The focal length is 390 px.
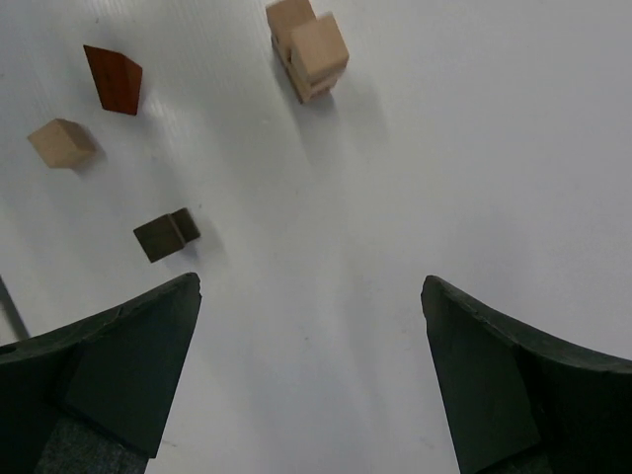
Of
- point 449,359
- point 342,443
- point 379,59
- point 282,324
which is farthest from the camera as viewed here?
point 342,443

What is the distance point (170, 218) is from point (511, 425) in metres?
0.279

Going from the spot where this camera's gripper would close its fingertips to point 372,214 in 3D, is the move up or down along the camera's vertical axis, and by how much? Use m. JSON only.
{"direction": "up", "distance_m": 0.038}

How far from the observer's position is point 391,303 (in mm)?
387

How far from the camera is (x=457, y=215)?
14.86 inches

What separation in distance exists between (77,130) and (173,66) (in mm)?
98

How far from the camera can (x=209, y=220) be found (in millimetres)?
360

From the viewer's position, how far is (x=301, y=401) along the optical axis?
39.7 centimetres

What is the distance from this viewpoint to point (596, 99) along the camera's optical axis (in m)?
0.369

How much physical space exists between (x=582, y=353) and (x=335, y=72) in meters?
0.238

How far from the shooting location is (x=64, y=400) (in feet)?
0.242

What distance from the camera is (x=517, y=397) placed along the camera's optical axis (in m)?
0.075

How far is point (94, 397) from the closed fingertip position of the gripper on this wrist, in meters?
0.081

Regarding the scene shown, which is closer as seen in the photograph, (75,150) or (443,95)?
(75,150)

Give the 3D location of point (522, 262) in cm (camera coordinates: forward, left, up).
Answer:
(39.0, -20.1, -2.7)

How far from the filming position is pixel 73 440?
0.077 meters

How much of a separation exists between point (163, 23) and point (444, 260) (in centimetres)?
33.4

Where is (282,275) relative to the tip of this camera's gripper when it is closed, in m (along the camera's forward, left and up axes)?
(0.225, 0.034, -0.020)

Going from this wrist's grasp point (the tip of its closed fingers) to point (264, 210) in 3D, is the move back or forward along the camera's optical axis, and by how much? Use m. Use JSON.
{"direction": "forward", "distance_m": 0.213}

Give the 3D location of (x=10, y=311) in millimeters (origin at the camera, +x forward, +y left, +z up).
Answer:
(360, 294, -72)

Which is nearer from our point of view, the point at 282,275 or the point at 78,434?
the point at 78,434

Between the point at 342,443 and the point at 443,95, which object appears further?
the point at 342,443

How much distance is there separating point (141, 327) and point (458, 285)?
0.341 m

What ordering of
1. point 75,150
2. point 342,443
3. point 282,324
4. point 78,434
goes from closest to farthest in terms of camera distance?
point 78,434 < point 75,150 < point 282,324 < point 342,443

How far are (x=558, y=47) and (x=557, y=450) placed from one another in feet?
1.322

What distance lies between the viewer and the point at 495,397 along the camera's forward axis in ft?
0.278

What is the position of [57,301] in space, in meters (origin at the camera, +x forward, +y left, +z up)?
(0.362, 0.251, -0.063)
